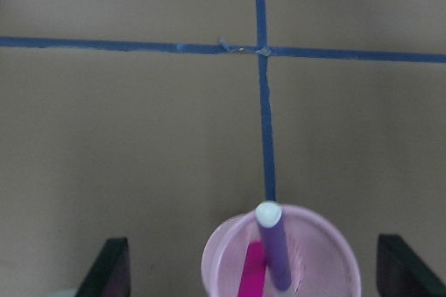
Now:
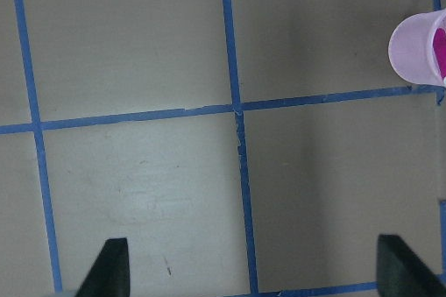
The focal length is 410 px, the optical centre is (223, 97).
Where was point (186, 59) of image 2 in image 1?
out of view
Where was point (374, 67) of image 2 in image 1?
[179, 291]
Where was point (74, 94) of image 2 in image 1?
out of view
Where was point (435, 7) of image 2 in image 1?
hidden
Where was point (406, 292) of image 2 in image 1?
on the gripper
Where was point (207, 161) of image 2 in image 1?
out of view
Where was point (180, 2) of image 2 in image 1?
out of view
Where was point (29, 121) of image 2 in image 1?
out of view
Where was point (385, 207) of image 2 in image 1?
out of view
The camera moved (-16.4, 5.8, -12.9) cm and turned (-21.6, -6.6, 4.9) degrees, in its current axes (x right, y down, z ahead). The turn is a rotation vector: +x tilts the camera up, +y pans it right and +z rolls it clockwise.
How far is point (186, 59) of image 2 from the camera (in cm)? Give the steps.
Same point in image 1: out of view, so can't triangulate
Estimated depth: about 47.8 cm
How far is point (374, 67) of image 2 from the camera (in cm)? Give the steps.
Same point in image 1: (179, 291)
Lens distortion: small
Corrected for the turn = (179, 291) rotated by (21.6, 6.6, -4.9) degrees = (238, 124)
Shift in x = 238 - 374 = -136 px
Pixels from centre = 238 - 223 = 15 px
Depth = (focal length * move right - pixels from centre * move ahead) / shift = (410 * (-16.4) - 15 * (-12.9)) / (-136) = (-6724 - (-193.5)) / (-136) = -6530.5 / (-136) = 48.0 cm
